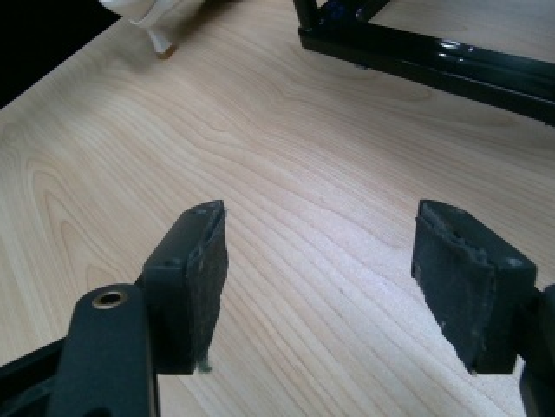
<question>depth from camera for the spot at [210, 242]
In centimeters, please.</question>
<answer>8.4 centimeters, roughly.</answer>
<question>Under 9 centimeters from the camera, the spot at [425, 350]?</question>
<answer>Nope</answer>
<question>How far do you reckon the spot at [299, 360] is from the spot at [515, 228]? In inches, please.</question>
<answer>Straight line: 4.5 inches.</answer>
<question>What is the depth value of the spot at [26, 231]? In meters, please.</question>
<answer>Maybe 0.295 meters.</answer>
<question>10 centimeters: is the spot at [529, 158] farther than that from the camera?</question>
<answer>Yep</answer>
